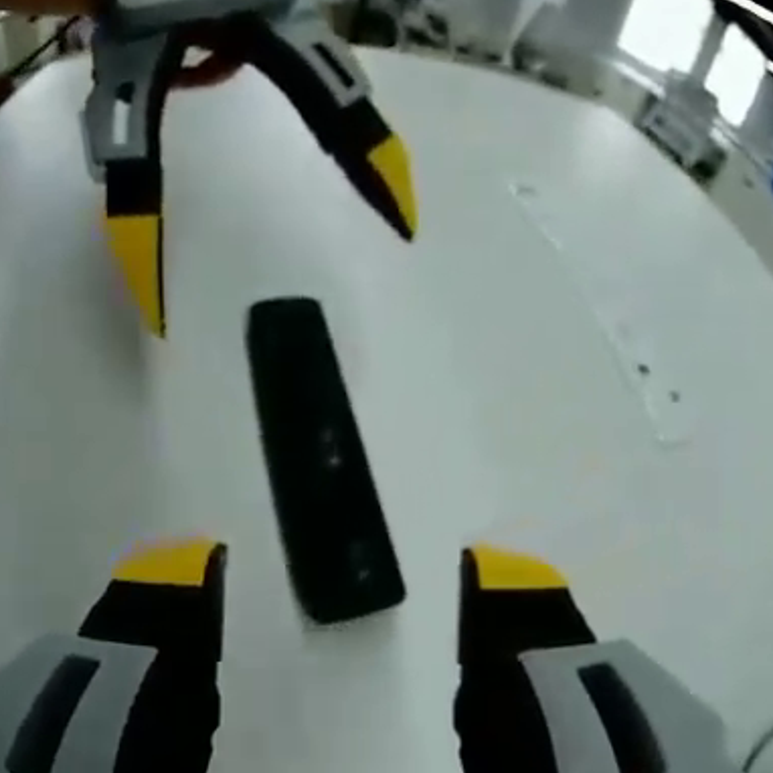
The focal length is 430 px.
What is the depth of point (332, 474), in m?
0.164
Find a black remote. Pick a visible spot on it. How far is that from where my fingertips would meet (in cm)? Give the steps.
Where the fingertips would meet: pixel (372, 513), depth: about 12.8 cm
Black remote: pixel (345, 573), depth: about 14.0 cm
Ahead = object depth - fingertip depth = 14.0 - 12.8 = 1.2 cm
Right of the fingertips: about -0.8 cm
Down from the fingertips: about 3.0 cm
Distance = sqrt(ahead^2 + right^2 + down^2) = sqrt(1.2^2 + (-0.8)^2 + 3.0^2) = 3.3 cm
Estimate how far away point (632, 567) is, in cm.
15.9
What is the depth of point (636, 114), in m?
2.079
